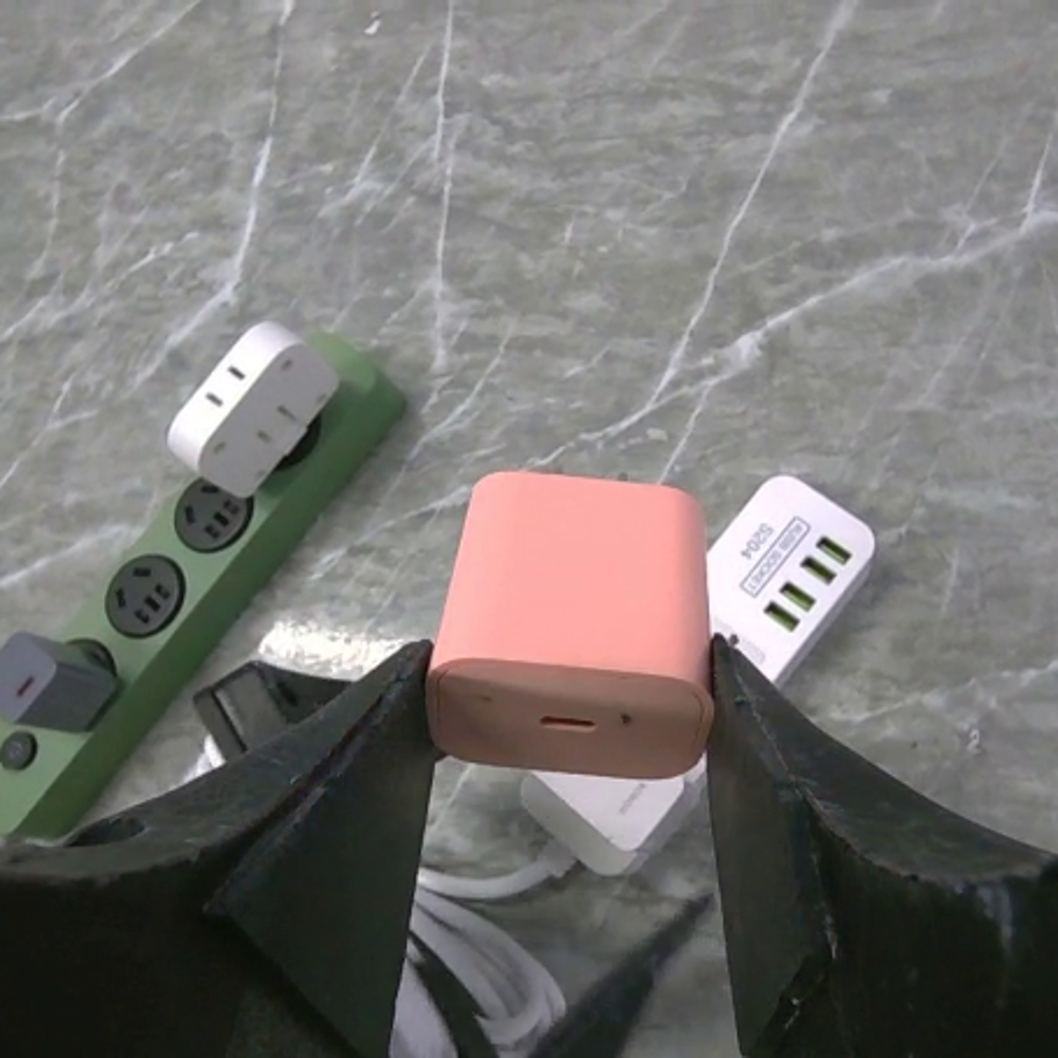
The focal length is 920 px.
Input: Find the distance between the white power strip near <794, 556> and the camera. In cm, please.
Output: Roughly 33.6 cm.
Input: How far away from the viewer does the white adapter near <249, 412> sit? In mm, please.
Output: Depth: 341 mm.
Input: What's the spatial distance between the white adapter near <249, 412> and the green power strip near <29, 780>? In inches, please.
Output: The distance is about 7.1 in.
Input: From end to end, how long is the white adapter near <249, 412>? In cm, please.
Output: It measures roughly 6.2 cm.
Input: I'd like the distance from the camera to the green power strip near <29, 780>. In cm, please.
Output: 36.9 cm.
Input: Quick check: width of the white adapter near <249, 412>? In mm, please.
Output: 43 mm, roughly.
